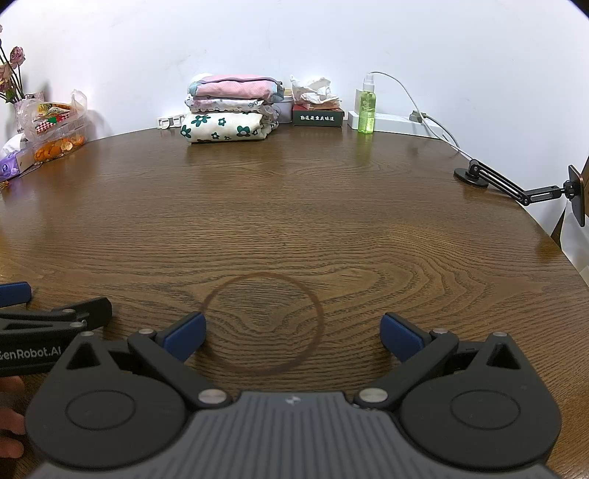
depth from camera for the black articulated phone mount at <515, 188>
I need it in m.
Approx. 0.318 m
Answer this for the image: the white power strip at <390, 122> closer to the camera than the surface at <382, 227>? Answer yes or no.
No
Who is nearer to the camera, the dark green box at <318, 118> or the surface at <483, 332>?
The surface at <483, 332>
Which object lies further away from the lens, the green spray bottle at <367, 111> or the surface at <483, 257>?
The green spray bottle at <367, 111>
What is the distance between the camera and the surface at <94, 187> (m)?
Approx. 0.339 m
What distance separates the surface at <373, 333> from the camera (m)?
Approx. 0.157 m
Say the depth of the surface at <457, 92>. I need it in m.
Approx. 0.520 m
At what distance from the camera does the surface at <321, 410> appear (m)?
Approx. 0.053 m
